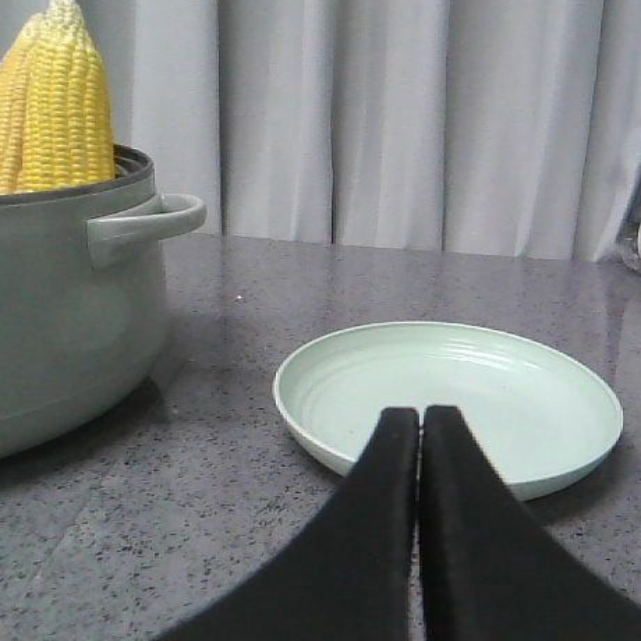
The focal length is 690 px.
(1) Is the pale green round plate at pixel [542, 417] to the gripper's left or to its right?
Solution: I'd say right.
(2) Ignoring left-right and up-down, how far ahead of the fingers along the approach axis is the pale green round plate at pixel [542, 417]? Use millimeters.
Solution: About 255 mm along the axis.
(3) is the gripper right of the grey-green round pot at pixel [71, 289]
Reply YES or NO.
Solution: YES
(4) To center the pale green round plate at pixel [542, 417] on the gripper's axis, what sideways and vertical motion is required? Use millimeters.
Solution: The gripper should go 74 mm right and 151 mm down.
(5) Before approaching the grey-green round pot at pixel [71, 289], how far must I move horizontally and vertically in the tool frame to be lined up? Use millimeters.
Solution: Aligning the claw with the grey-green round pot at pixel [71, 289] in the end effector's frame takes 162 mm left and 47 mm down.
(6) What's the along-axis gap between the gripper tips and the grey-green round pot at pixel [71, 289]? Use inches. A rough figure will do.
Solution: 8 in forward.
